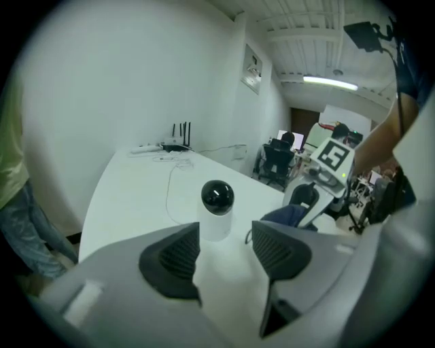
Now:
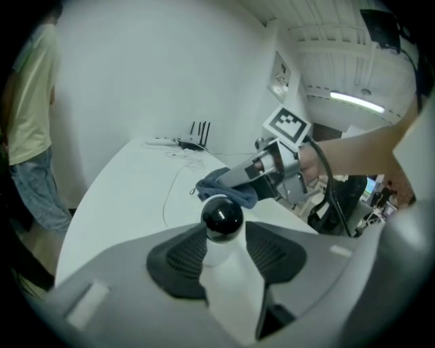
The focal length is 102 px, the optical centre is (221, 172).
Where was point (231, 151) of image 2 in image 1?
[215, 146]
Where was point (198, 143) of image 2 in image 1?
[182, 144]
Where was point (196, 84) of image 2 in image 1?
[170, 87]
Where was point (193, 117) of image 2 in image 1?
[173, 119]
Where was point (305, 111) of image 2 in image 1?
[281, 97]
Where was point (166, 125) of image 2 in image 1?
[147, 131]
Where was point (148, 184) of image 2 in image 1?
[145, 189]
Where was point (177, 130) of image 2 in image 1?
[159, 135]
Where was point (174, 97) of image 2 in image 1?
[151, 103]
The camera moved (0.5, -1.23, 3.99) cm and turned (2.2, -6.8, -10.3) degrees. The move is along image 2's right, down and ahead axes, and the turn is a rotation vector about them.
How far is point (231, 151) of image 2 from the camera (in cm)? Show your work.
Same point in image 1: (215, 146)
Lens distortion: small
Corrected for the turn = (215, 146) rotated by (-2.2, 6.8, 10.3) degrees = (231, 150)
Parallax in y = 150 - 151 = -1 px, too small to triangulate
Depth by eye ~ 121.2 cm
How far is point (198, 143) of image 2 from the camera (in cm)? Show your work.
Same point in image 1: (182, 144)
Lens distortion: small
Corrected for the turn = (182, 144) rotated by (-2.2, 6.8, 10.3) degrees = (201, 144)
Parallax in x = 201 - 198 = 3 px, too small to triangulate
Depth by eye ~ 72.8 cm
